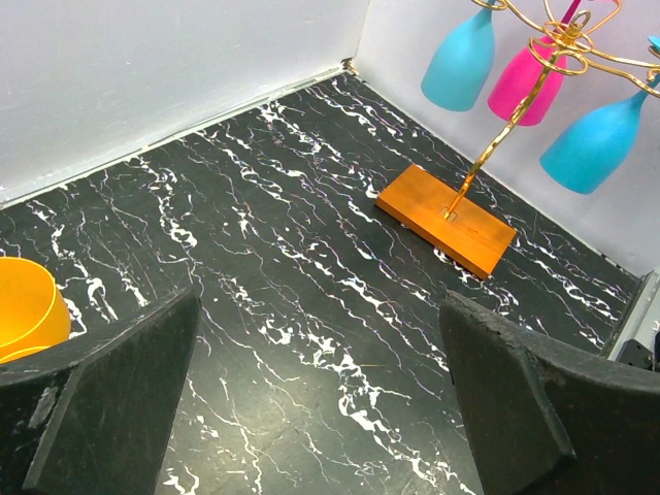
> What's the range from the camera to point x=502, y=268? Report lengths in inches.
25.3 inches
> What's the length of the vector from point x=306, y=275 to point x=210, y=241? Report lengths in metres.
0.143 metres
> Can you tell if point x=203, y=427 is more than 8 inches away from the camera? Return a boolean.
True
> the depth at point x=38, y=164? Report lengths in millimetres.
565 millimetres
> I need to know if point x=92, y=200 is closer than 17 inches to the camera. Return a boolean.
False
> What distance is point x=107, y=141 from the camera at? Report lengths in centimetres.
62.1 centimetres
